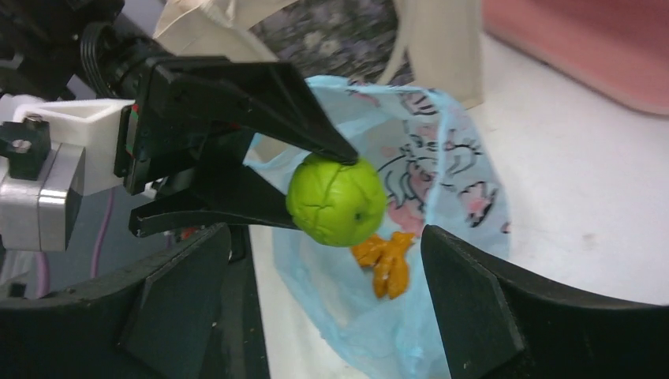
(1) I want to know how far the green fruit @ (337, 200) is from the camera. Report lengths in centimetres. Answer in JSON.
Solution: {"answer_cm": 21.1}
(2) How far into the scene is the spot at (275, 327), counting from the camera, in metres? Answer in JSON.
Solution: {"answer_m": 0.490}
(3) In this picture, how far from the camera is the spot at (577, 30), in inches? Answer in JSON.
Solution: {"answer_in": 20.0}
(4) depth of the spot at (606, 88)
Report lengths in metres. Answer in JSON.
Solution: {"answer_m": 0.465}
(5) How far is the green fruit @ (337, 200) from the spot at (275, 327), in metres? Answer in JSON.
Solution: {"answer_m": 0.348}
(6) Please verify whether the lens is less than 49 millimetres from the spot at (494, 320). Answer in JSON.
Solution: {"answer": false}
